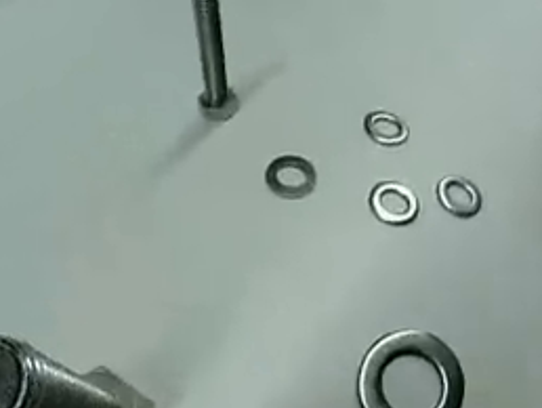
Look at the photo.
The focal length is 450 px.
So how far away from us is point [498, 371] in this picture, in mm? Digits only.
132
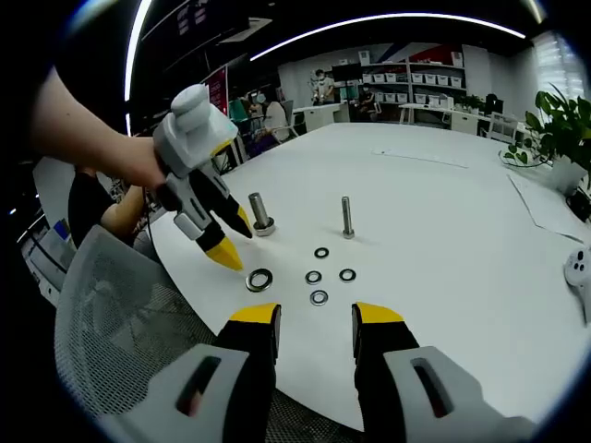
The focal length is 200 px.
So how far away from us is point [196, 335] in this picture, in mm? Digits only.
177
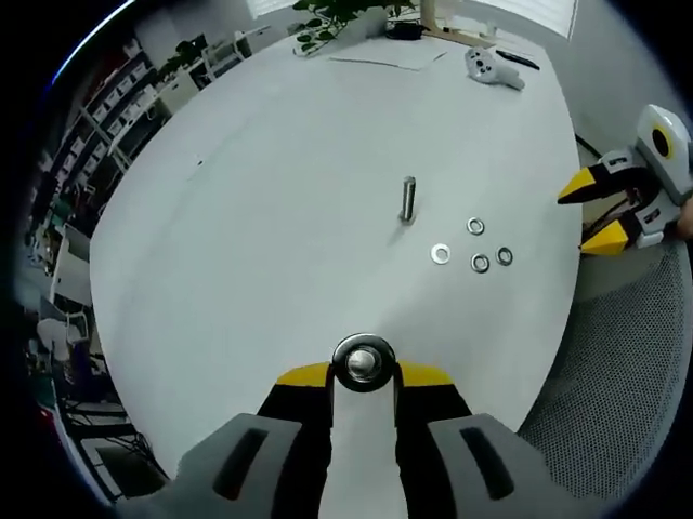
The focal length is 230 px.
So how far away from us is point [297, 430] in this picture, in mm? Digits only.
54
